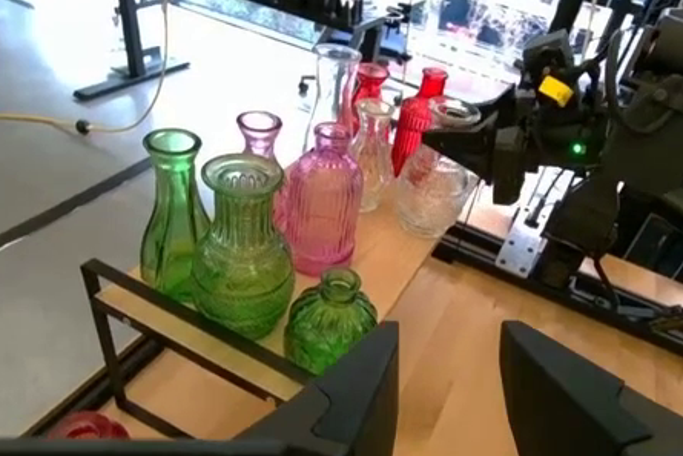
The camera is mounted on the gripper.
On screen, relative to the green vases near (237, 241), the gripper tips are lower.
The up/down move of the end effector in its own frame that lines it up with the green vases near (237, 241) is 2 inches down.
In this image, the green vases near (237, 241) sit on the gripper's left.
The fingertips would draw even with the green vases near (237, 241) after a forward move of 8 inches.
